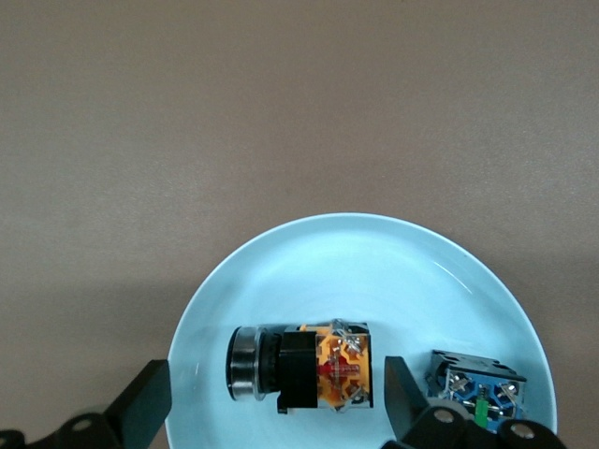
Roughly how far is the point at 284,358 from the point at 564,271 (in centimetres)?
14.4

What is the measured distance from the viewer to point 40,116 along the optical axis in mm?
222

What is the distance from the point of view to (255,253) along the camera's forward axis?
0.19 metres

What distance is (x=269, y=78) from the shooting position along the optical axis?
0.20 meters

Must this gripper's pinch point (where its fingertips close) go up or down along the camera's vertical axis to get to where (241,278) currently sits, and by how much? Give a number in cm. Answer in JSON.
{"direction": "up", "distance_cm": 3.6}

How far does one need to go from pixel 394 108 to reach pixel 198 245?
0.430 ft

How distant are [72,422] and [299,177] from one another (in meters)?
0.14

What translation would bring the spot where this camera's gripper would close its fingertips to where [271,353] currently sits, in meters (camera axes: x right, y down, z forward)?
(-0.004, -0.004, 0.004)

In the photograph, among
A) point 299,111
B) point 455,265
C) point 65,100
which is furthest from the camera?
point 65,100

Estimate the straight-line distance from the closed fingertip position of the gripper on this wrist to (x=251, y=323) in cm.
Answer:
3.7

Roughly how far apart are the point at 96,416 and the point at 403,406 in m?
0.10

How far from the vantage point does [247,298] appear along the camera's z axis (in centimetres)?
19.4

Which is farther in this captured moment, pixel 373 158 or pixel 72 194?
pixel 72 194

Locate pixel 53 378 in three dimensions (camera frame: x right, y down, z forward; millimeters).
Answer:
(-148, 89, 214)

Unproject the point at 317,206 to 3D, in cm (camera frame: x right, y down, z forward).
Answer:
(0.8, -1.2, 19.6)

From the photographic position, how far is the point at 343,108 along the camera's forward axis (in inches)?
7.73

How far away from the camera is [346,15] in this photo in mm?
198

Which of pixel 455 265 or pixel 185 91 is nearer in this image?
pixel 455 265

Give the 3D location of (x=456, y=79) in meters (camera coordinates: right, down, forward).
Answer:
(0.081, -0.078, 0.189)

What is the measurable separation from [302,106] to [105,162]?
122 mm

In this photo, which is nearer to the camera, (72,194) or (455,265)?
(455,265)

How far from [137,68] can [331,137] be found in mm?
124

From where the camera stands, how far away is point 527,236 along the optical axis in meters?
0.18

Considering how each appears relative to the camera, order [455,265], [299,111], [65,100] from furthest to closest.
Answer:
[65,100] → [299,111] → [455,265]

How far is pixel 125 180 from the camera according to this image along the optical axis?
213 millimetres

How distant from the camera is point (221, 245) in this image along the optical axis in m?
0.20

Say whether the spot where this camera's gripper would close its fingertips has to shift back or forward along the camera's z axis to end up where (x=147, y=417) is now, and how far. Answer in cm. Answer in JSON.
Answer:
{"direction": "back", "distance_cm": 3.6}
